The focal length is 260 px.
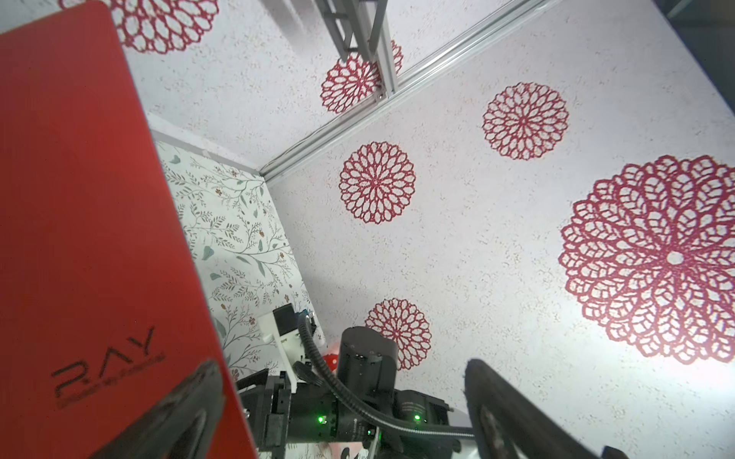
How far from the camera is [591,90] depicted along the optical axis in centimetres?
53.2

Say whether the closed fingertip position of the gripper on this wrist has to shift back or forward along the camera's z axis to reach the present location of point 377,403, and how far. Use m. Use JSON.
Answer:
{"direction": "forward", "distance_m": 0.182}

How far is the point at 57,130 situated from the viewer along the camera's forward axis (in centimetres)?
11.0

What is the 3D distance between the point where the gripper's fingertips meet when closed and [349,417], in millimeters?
238

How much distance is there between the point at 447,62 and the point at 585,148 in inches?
13.49

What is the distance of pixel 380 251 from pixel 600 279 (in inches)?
17.92

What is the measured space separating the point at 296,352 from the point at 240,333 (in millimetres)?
163

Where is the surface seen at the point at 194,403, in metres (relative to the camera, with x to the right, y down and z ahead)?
(-0.045, 0.049, 0.077)

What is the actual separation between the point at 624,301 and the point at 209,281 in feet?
2.548

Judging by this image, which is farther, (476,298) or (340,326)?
(340,326)

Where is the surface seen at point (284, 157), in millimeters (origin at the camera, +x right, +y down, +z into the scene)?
(-174, -182, 724)

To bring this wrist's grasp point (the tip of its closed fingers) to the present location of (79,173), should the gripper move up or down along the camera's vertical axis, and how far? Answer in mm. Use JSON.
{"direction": "up", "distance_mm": 72}

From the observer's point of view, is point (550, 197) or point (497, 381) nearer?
point (497, 381)

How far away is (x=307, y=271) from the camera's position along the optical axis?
0.729 meters

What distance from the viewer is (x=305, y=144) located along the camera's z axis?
2.314 feet

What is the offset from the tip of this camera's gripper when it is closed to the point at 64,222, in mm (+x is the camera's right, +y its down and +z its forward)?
(-110, -53, 7)

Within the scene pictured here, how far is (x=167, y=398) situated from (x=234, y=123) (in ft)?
1.834

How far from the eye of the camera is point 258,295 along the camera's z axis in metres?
0.488

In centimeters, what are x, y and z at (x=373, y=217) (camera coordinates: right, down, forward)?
(7.1, -2.2, 67.6)

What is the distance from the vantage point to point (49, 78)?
115mm

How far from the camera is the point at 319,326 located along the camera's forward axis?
65.9 centimetres

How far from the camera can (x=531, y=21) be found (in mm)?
568

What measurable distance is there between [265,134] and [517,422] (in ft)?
2.132

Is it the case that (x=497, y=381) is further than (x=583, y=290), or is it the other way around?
(x=583, y=290)

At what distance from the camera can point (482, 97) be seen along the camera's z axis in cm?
59.9
